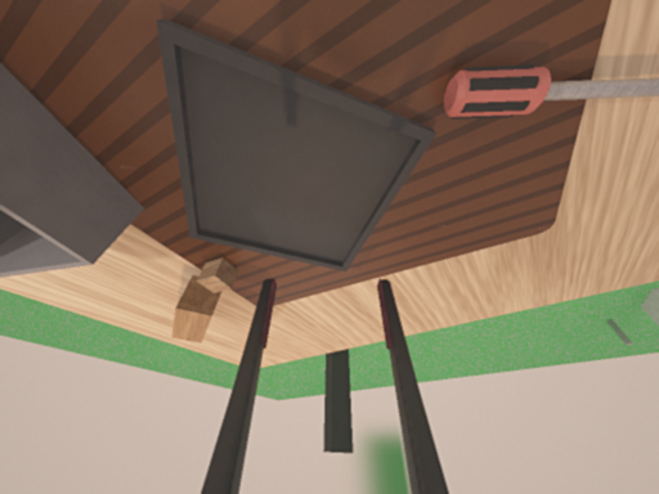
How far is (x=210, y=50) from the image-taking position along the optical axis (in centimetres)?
12.8

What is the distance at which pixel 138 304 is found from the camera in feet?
1.205

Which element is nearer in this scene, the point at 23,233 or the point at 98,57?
the point at 98,57

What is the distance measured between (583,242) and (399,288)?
0.204 meters

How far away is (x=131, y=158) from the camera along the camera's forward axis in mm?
186

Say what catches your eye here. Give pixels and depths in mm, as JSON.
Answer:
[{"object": "tray", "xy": [279, 153], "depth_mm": 178}, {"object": "cube", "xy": [218, 275], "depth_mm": 262}, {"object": "block", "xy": [194, 311], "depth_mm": 279}, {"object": "screwdriver", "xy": [528, 90], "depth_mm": 128}]

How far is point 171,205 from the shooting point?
22.0 centimetres

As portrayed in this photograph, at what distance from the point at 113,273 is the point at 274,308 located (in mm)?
220

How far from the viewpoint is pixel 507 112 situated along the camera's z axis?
13.9cm

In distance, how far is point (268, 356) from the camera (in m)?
0.551

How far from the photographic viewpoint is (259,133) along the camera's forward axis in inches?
6.57

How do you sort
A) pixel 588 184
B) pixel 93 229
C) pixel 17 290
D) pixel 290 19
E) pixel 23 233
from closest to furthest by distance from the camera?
1. pixel 290 19
2. pixel 93 229
3. pixel 588 184
4. pixel 23 233
5. pixel 17 290

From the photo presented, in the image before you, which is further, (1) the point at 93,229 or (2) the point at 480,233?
(2) the point at 480,233

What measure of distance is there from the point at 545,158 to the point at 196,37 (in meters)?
0.254

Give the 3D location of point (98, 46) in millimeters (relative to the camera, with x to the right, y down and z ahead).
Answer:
(-137, -118, 135)

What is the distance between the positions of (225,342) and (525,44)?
58.3 centimetres

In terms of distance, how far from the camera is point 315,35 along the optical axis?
0.427ft

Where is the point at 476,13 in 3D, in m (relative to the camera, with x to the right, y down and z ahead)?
(0.079, -0.126, 0.123)
